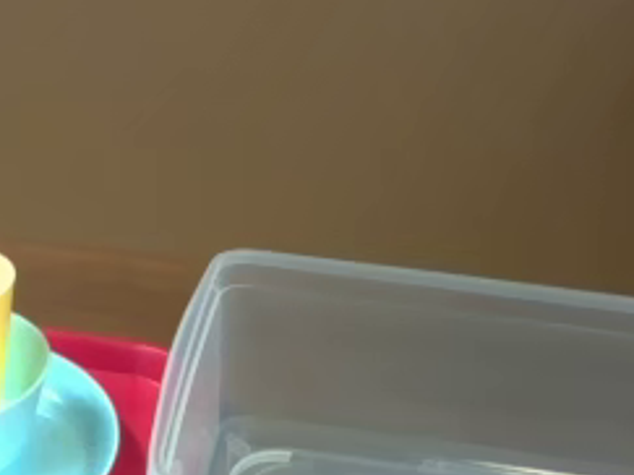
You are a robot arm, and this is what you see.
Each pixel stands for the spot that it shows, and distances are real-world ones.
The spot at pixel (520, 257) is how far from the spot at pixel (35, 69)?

363 mm

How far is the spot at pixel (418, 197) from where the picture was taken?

607 mm

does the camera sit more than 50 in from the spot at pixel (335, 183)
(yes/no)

No

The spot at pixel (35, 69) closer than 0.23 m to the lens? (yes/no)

No

